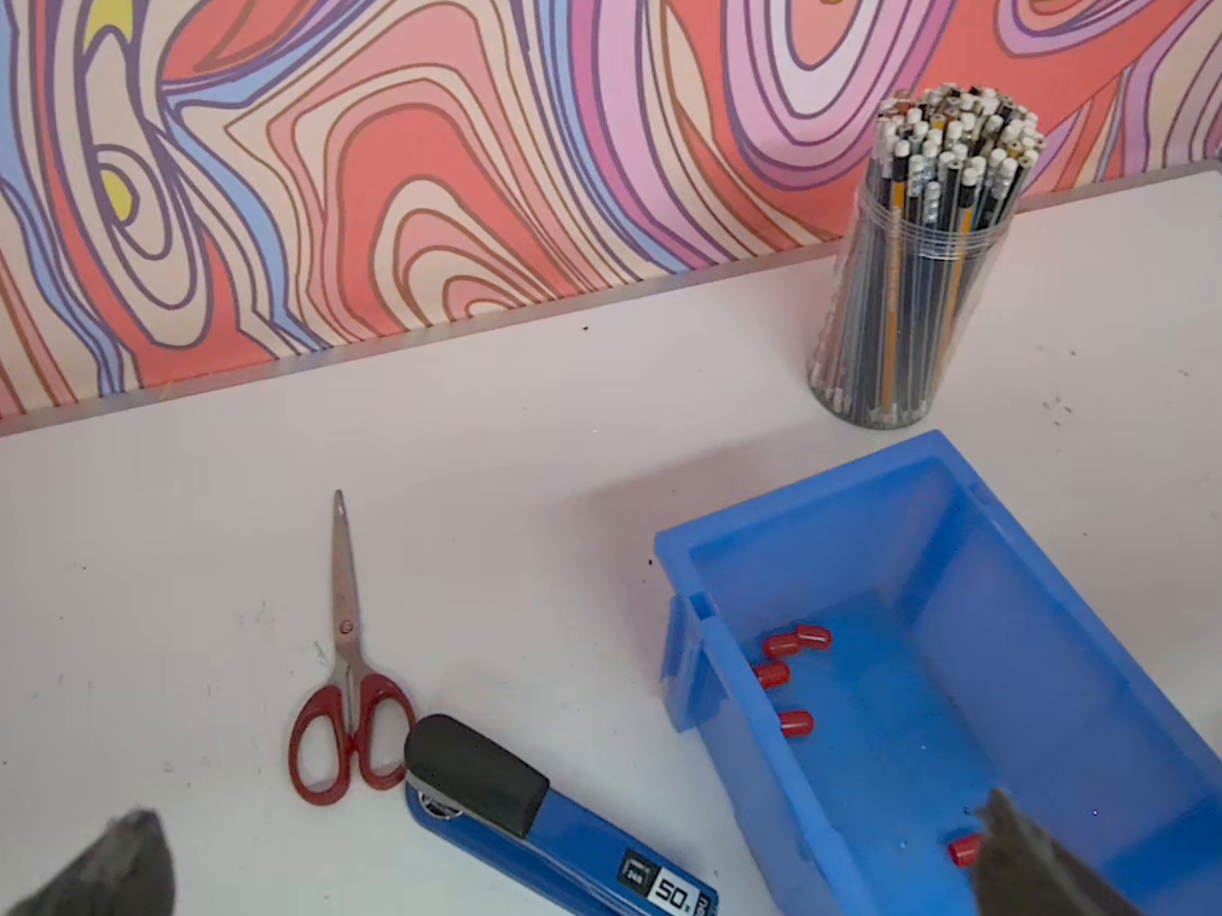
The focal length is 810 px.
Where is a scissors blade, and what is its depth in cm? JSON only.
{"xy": [345, 564], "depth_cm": 47.9}
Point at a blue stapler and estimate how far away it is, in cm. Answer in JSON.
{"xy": [481, 800], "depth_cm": 34.0}
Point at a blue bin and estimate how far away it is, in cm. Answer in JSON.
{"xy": [973, 690], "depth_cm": 40.4}
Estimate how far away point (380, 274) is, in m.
0.594
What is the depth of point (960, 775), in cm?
39.8
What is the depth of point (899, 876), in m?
0.370
